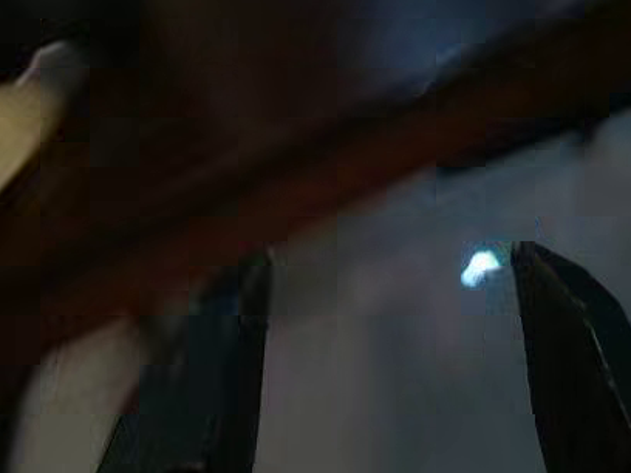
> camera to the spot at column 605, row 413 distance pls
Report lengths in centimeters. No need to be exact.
About 7 centimeters.
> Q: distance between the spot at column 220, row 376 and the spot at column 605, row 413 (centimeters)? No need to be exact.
Roughly 5 centimeters.
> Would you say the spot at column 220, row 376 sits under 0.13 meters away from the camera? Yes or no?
Yes
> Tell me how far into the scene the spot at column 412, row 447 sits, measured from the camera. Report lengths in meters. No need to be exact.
0.88 meters, roughly.
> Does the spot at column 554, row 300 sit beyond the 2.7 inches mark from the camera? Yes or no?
Yes
